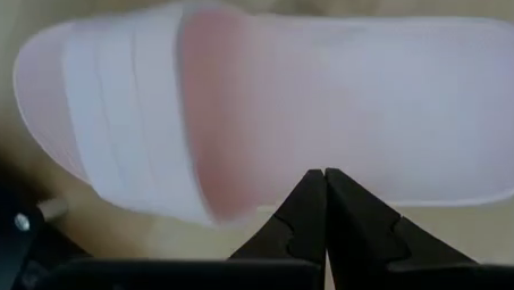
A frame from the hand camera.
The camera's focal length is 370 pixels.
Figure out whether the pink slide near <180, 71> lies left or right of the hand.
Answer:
Left
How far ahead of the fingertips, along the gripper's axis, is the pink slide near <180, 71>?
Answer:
About 1.4 inches
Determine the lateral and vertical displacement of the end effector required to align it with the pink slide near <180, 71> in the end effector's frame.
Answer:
1.8 inches left, 1.0 inches up
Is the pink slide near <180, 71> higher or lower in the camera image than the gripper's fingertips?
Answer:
Higher
